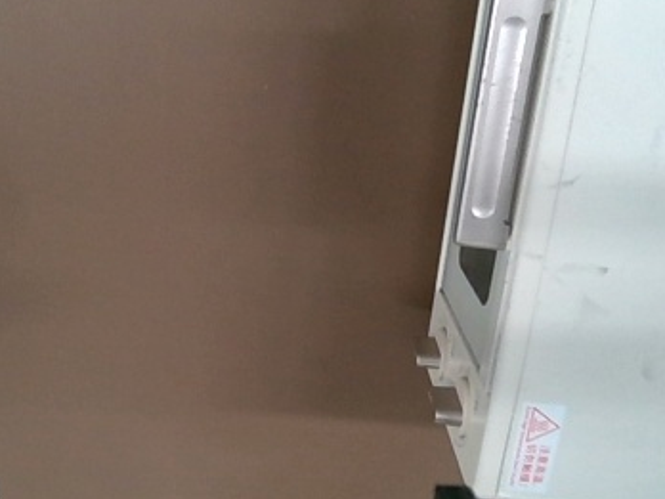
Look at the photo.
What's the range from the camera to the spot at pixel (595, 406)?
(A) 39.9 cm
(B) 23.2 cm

A

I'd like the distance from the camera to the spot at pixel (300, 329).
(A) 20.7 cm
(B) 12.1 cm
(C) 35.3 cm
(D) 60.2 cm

D

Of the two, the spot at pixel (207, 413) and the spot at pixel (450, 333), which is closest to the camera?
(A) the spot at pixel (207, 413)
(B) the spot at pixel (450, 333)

B

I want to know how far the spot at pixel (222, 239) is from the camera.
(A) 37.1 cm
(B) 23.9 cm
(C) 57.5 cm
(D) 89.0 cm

C

